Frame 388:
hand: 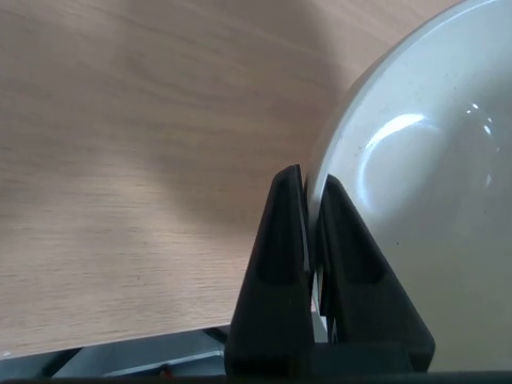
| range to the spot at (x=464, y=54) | 12.7 centimetres |
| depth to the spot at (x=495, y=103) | 14.7 centimetres |
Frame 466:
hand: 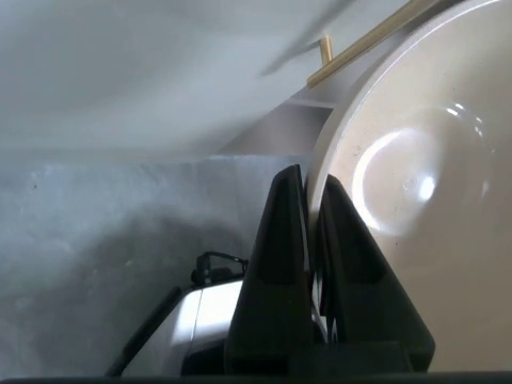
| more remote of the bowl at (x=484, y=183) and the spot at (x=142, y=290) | the spot at (x=142, y=290) |
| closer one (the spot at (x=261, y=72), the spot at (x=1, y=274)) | the spot at (x=261, y=72) |
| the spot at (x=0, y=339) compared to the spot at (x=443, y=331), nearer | the spot at (x=443, y=331) |
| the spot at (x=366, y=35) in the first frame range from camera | 21.1 centimetres |
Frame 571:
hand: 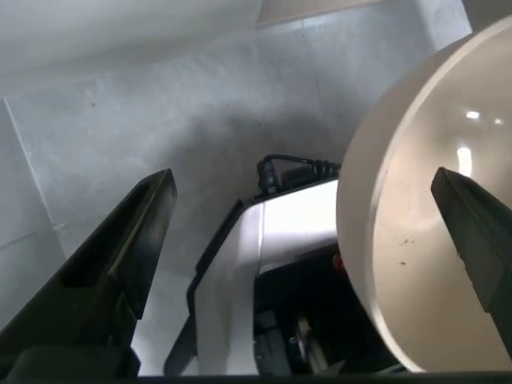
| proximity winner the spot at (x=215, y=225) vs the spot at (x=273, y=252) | the spot at (x=273, y=252) |
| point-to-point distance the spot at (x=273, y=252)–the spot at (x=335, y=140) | 31.0 centimetres |
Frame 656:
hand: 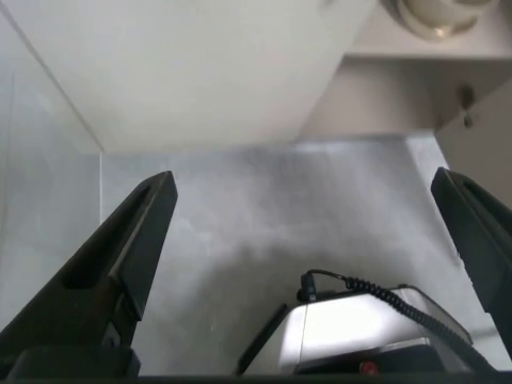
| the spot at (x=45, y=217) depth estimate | 49.3 centimetres |
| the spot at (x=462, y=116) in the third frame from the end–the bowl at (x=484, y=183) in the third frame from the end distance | 3.5 centimetres |
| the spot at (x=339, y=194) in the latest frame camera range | 87.6 centimetres |
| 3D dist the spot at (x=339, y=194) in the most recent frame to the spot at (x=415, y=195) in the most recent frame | 21.3 centimetres |
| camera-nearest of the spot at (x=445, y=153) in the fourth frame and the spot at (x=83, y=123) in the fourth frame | the spot at (x=83, y=123) in the fourth frame |
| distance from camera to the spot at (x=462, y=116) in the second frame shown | 15.1 centimetres |
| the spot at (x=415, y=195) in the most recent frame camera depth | 89.8 centimetres |
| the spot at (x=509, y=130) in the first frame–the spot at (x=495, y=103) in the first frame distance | 1.6 centimetres |
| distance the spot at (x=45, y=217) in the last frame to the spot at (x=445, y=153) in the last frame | 81.9 centimetres |
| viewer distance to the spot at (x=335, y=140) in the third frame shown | 68.3 centimetres |
